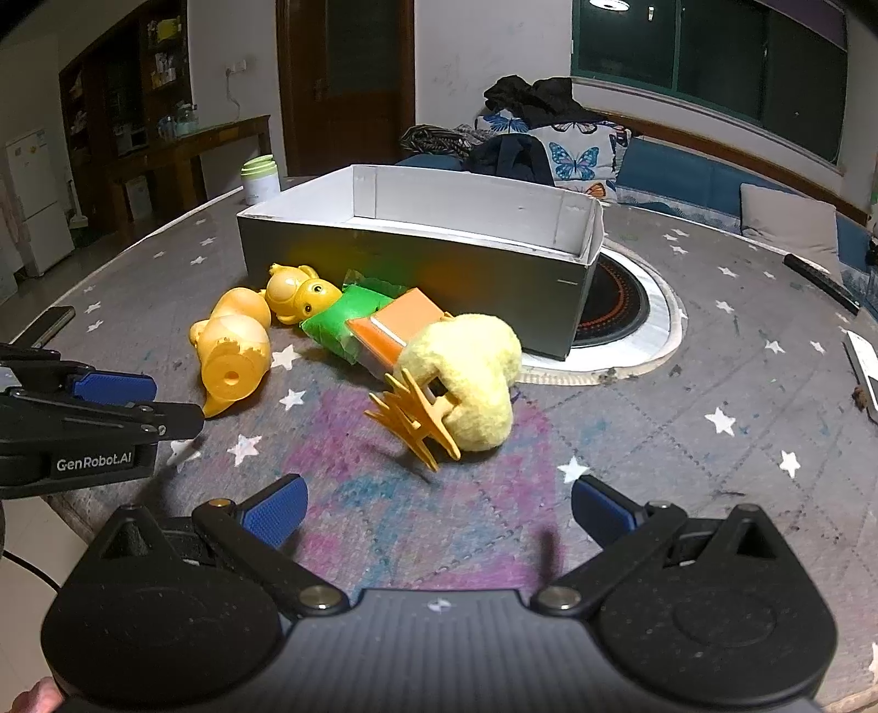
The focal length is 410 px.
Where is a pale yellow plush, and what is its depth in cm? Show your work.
Position in the image: (473, 352)
Endpoints: (429, 325), (512, 419)
Apparent size = sqrt((512 - 429)**2 + (419 - 325)**2) = 125 px
Real size ~ 6.1 cm
Distance from the camera = focal length * real size / apparent size = 410 * 6.1 / 125 = 20.0 cm
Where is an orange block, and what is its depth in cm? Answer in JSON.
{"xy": [388, 330], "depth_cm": 23.1}
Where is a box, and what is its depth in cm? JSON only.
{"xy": [507, 248], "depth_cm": 24.5}
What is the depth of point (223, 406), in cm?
21.8
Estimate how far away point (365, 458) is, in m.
0.204
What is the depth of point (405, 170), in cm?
41.2
